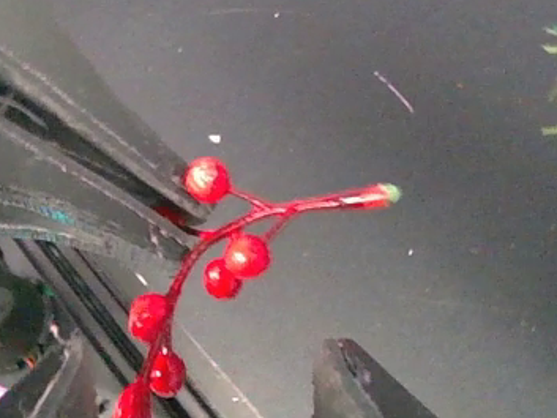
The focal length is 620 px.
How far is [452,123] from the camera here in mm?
427

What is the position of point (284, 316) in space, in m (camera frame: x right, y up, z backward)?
(0.003, -0.068, -0.404)

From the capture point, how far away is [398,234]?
408mm

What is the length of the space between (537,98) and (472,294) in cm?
13.7

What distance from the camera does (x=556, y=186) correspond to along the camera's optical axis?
40.1cm

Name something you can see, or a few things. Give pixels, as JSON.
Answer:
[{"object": "sprig", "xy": [226, 253]}]

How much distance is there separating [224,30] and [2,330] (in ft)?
0.918

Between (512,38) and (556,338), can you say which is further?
(512,38)

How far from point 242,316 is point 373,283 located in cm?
8.6

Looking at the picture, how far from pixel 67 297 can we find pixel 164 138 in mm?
138

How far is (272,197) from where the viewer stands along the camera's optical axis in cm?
43.2

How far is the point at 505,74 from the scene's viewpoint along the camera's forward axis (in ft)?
1.415

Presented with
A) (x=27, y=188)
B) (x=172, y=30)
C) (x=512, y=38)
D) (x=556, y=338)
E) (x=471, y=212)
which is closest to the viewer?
(x=27, y=188)

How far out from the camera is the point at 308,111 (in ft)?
1.473

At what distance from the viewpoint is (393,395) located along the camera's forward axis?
0.076 metres

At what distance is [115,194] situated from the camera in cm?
11.4

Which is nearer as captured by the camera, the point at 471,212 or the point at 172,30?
the point at 471,212

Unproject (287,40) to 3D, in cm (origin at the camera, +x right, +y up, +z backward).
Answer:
(0.7, 13.0, -47.2)
